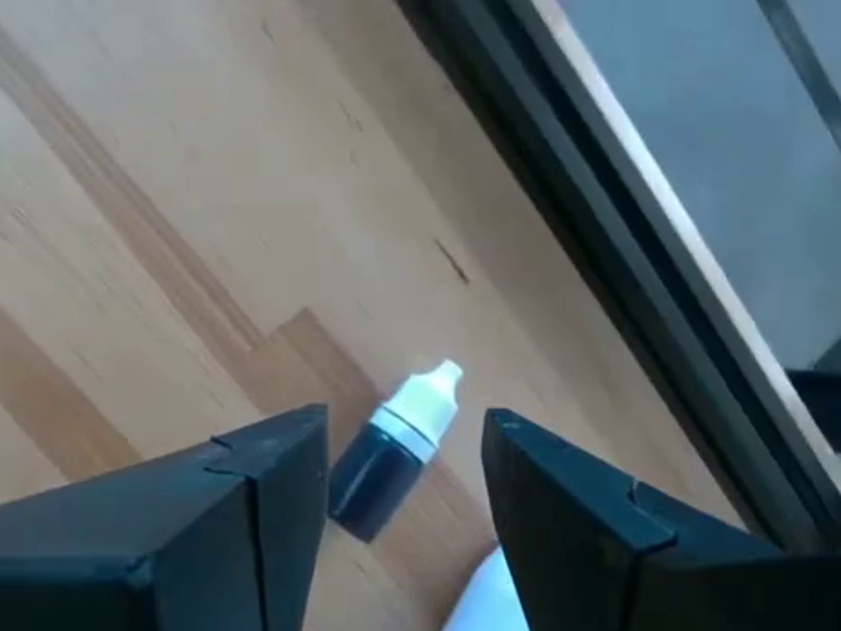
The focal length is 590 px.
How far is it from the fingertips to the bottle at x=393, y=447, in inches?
1.3 inches.
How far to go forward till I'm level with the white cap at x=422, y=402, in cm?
3.2 centimeters.
